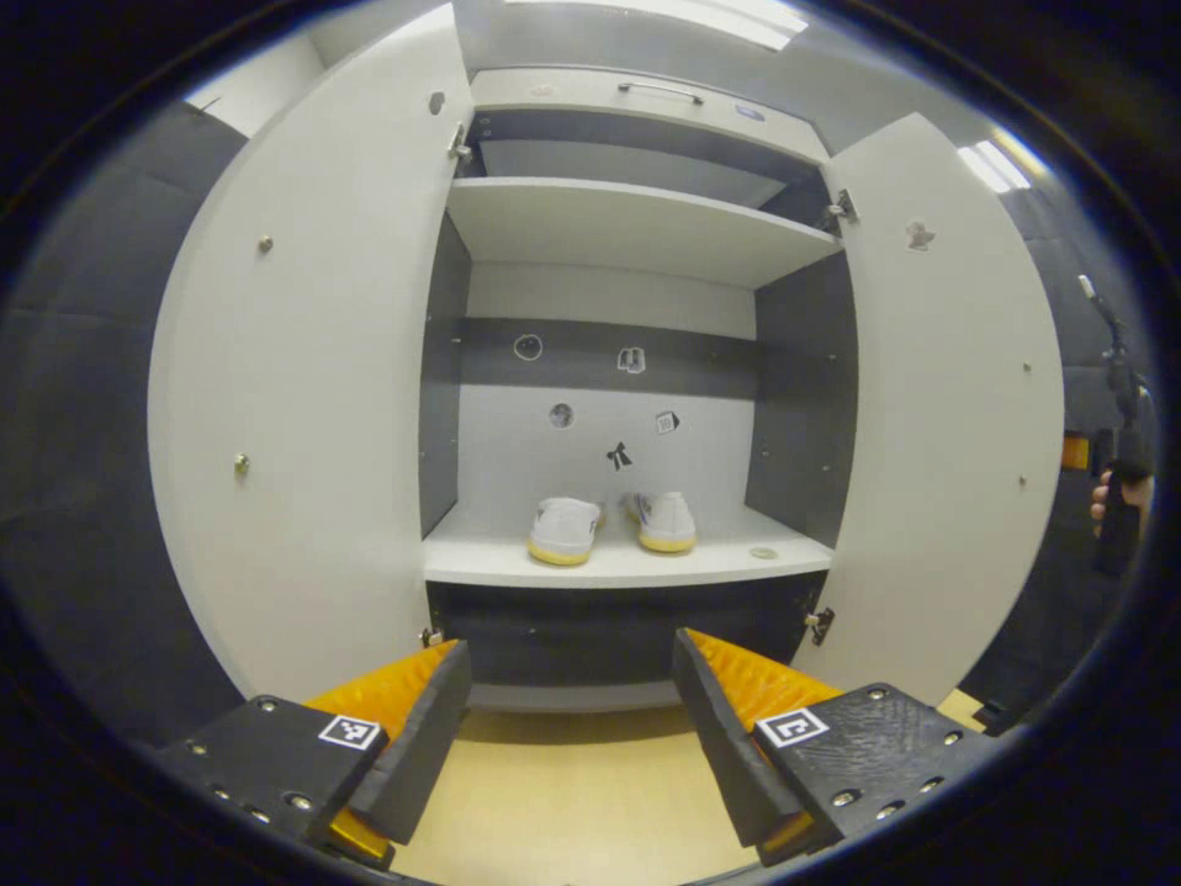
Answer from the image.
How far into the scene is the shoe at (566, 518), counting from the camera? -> 41.9 cm
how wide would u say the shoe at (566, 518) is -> 6.6 cm
